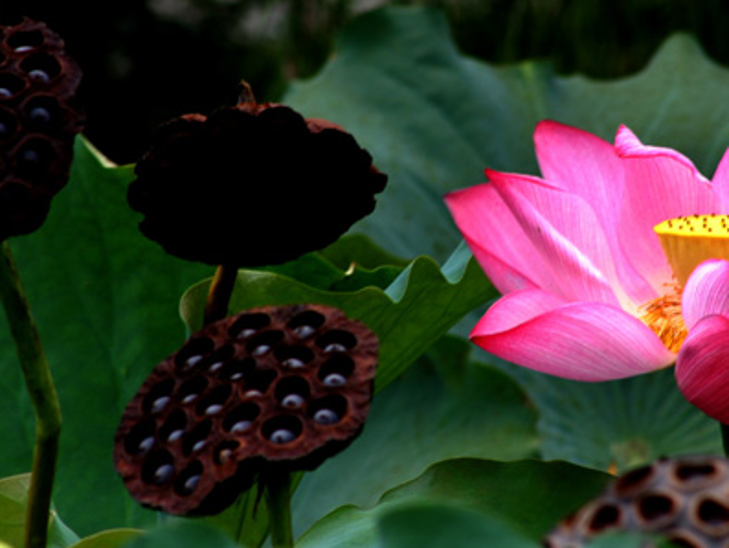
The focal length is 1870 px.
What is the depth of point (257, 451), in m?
0.666
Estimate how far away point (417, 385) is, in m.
1.177
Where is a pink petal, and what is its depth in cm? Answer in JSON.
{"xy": [570, 337], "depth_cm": 78.7}
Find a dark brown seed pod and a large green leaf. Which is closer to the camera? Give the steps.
Dark brown seed pod: at (717, 519), depth ≈ 59.8 cm
Large green leaf: at (370, 302), depth ≈ 92.3 cm
Compare the depths: 59.8 < 92.3
Closer to the camera: dark brown seed pod
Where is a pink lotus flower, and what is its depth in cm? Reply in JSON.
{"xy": [711, 289], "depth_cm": 78.6}
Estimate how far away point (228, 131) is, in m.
0.720
